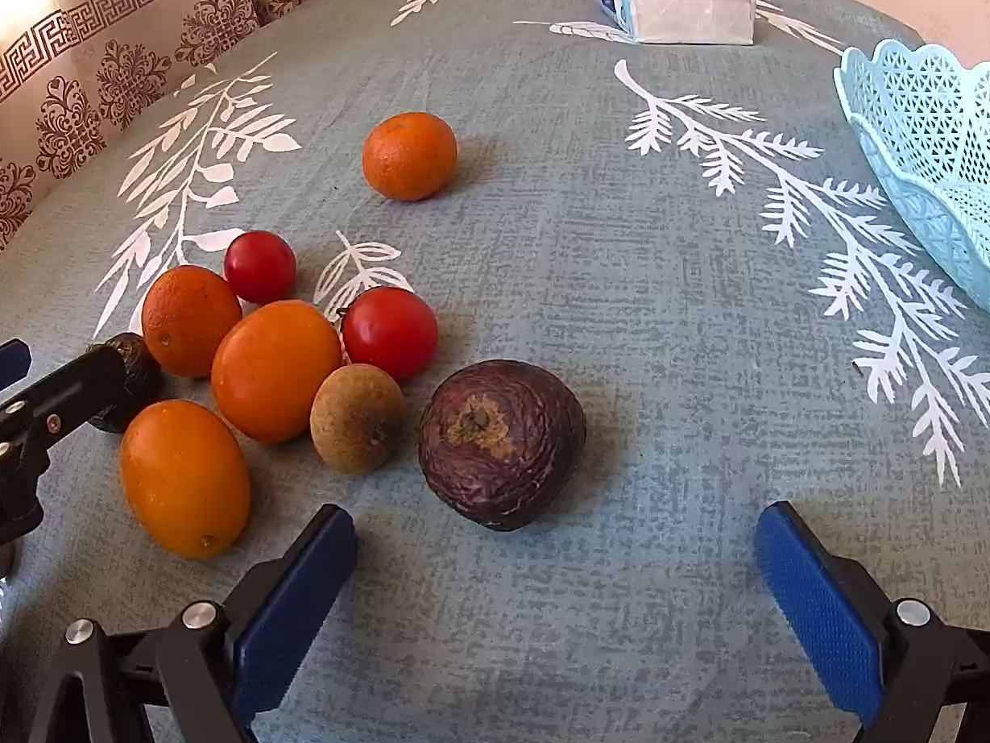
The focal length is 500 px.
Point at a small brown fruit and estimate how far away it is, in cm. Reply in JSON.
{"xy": [357, 417], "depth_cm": 11.2}
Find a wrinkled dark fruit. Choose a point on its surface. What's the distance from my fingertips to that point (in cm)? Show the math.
Where the fingertips would meet: pixel (552, 509), depth ≈ 12.9 cm
Wrinkled dark fruit: pixel (503, 444), depth ≈ 10.4 cm
Ahead = object depth - fingertip depth = 10.4 - 12.9 = -2.5 cm
Right of the fingertips ≈ -1.1 cm
Down from the fingertips ≈ -2.1 cm
Straight-line distance = √(ahead² + right² + down²) = √((-2.5)² + (-1.1)² + (-2.1)²) = 3.4 cm
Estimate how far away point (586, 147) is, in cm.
20.3
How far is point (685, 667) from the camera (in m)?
0.089
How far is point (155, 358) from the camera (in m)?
0.135
